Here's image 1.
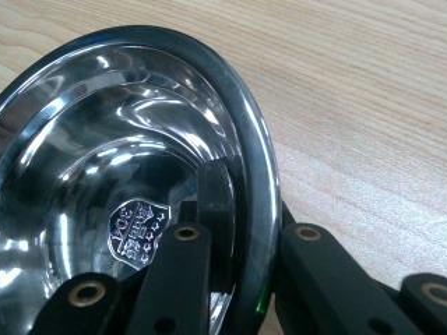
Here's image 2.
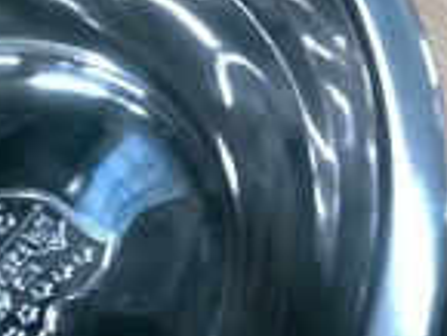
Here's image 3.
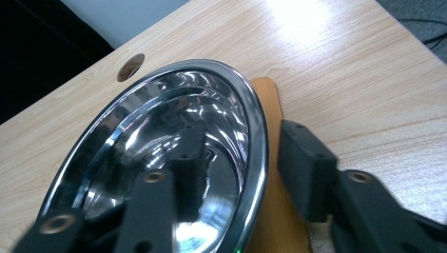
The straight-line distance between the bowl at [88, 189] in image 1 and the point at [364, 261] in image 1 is 11.1 centimeters.
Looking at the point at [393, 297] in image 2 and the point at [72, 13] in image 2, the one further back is the point at [72, 13] in image 2.
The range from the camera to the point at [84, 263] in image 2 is 10.1 centimeters.
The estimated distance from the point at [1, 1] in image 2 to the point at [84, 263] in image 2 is 4.2 centimeters.
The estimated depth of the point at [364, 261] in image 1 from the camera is 10.7 centimeters.
